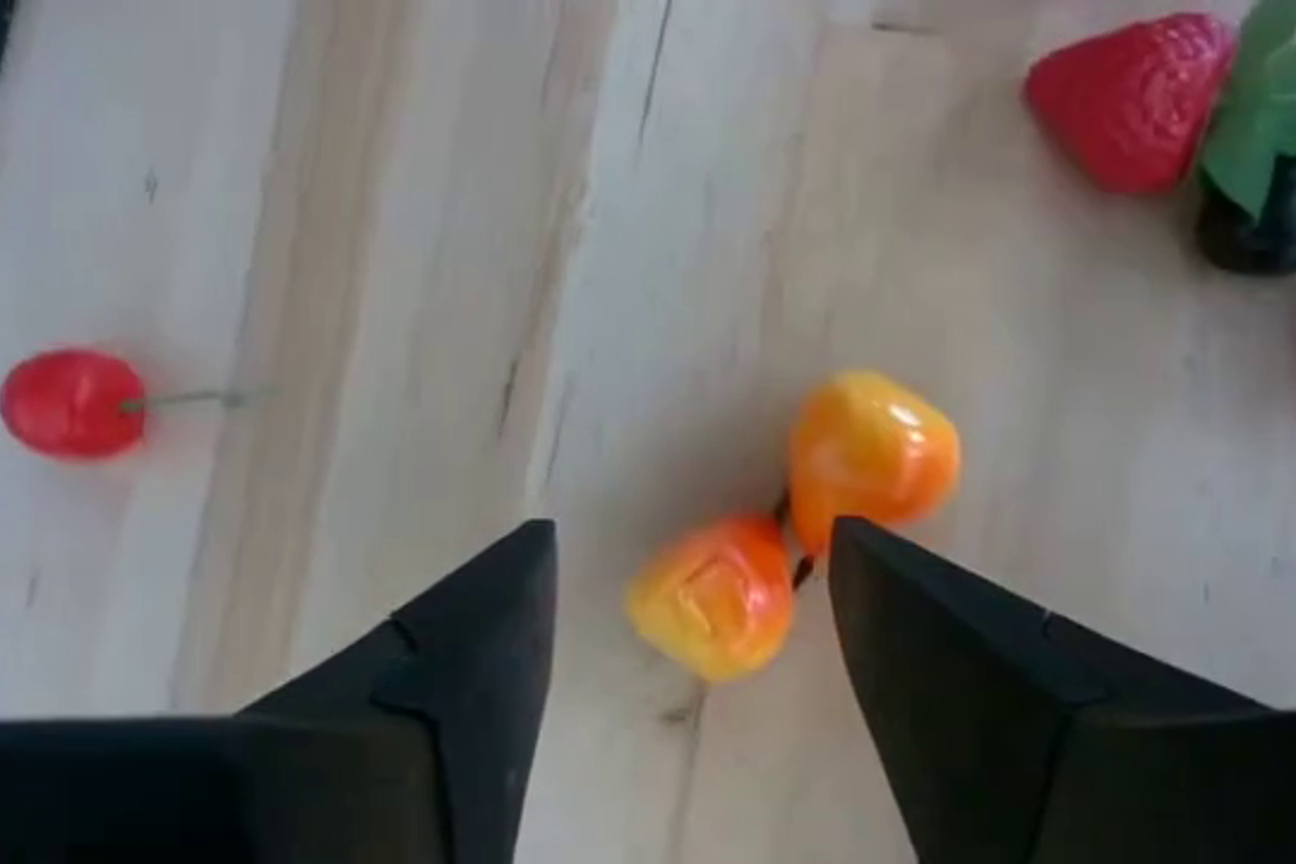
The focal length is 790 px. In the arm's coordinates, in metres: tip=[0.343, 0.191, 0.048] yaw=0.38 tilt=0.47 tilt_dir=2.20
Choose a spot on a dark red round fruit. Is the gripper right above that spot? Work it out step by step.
Dark red round fruit: pixel (73, 387)
Spot straight below the gripper: (718, 549)
Gap right in the image ≈ -0.135 m
Gap up in the image ≈ 0.032 m
Image right, in the arm's axes = (cos(yaw), sin(yaw)) = (cos(0.38), sin(0.38)) = (0.929, 0.371)
Image up, in the arm's axes = (-sin(yaw), cos(yaw)) = (-0.371, 0.929)
Move = gap right · image right + gap up · image up = -0.135 · (0.929, 0.371) + 0.032 · (-0.371, 0.929) = (-0.137, -0.020) m
Goal = tip + move = (0.343, 0.191) + (-0.137, -0.020) = (0.206, 0.171) m
Distance to move = √((-0.137)² + (-0.020)²) = 0.138 m
Lined up (within 0.02 m)? 0.138 ≥ 0.02, so no
